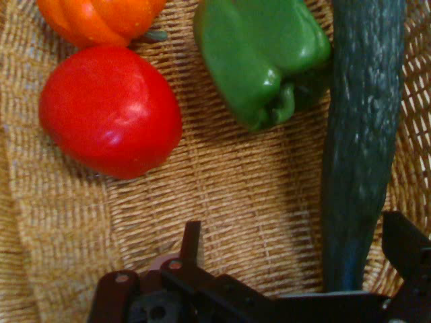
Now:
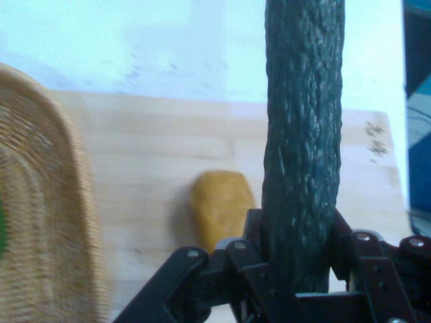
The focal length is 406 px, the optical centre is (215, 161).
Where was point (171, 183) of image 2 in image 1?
out of view
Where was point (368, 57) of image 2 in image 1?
out of view
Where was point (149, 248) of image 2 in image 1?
out of view
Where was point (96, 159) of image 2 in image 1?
out of view
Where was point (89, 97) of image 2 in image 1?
out of view
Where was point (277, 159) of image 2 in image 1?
moved
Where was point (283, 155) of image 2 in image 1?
moved
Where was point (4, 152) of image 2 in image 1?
out of view
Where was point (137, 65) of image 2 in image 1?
out of view
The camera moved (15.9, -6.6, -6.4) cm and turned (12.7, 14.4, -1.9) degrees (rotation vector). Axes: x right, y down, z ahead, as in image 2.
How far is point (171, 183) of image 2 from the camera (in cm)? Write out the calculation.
Match in image 1: out of view, so can't triangulate
Depth ≈ 38.5 cm
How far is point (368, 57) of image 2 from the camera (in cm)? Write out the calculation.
Match in image 1: out of view, so can't triangulate
Depth ≈ 51.2 cm
